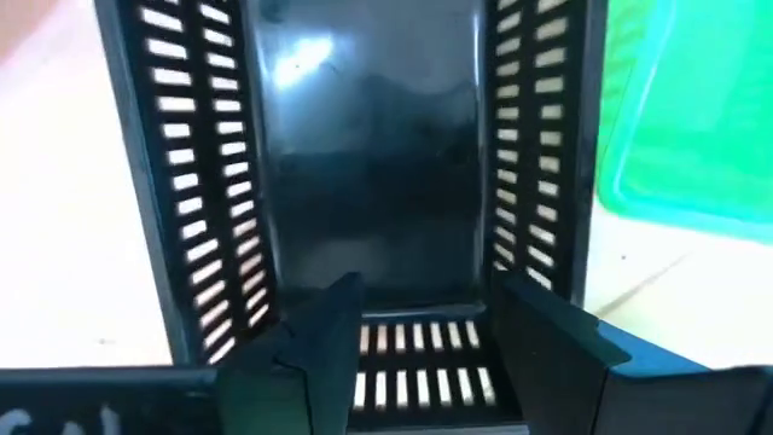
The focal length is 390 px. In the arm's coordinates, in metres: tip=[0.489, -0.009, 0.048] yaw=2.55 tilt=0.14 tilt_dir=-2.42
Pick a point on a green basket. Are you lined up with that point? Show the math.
Green basket: at (685, 132)
Where the gripper would land: (412, 245)
Error right in the image ≈ 0.102 m
Error up in the image ≈ 0.043 m
Image right, in the arm's axes = (cos(yaw), sin(yaw)) = (cos(2.55), sin(2.55)) = (-0.830, 0.558)
Image up, in the arm's axes = (-sin(yaw), cos(yaw)) = (-0.558, -0.830)
Move = error right × image right + error up × image up = 0.102 × (-0.830, 0.558) + 0.043 × (-0.558, -0.830) = (-0.109, 0.021) m
Target = tip + move = (0.489, -0.009) + (-0.109, 0.021) = (0.380, 0.012) m
Length of the move = √((-0.109)² + 0.021²) = 0.111 m
Lined up (within 0.02 m)? 0.111 ≥ 0.02, so no
